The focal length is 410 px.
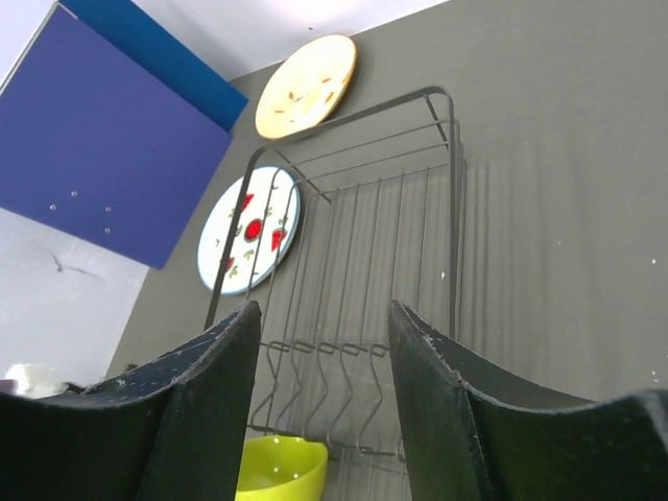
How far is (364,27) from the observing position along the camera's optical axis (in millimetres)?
649

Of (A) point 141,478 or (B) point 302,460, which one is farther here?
(B) point 302,460

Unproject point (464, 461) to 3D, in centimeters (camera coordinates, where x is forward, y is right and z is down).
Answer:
(6.6, 2.1, 3.4)

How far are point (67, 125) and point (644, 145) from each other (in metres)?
0.700

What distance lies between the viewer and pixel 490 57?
0.481 meters

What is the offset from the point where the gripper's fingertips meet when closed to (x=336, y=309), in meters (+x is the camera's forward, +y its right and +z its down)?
(0.320, 0.007, 0.043)

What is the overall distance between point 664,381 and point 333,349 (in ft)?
0.940

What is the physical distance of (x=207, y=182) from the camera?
75.4 cm

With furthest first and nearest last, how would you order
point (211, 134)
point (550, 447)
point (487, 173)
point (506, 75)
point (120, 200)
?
1. point (211, 134)
2. point (120, 200)
3. point (506, 75)
4. point (487, 173)
5. point (550, 447)

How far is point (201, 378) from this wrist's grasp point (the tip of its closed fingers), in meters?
0.072

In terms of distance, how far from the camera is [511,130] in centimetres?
42.5

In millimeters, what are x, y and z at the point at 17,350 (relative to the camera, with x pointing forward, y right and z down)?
(691, -542, 165)

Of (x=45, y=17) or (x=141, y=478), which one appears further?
(x=45, y=17)

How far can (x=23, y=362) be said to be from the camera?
698 mm

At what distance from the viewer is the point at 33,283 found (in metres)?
0.703

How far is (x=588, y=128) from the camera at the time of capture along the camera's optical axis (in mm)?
377

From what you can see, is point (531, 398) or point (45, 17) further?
point (45, 17)

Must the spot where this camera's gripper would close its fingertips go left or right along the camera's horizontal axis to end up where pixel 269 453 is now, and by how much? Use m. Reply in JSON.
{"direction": "left", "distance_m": 0.058}

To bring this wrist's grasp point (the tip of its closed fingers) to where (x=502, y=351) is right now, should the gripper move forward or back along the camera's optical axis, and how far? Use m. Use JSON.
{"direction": "forward", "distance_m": 0.198}

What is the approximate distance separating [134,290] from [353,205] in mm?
501

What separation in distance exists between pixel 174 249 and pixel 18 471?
2.459ft

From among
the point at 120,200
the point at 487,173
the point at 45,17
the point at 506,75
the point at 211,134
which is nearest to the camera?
the point at 487,173

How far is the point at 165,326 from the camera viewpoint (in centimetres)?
66.2

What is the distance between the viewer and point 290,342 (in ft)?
1.608

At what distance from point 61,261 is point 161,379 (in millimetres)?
800

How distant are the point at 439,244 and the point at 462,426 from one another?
0.369 meters

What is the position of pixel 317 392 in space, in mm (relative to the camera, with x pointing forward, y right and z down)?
(440, -17, 150)
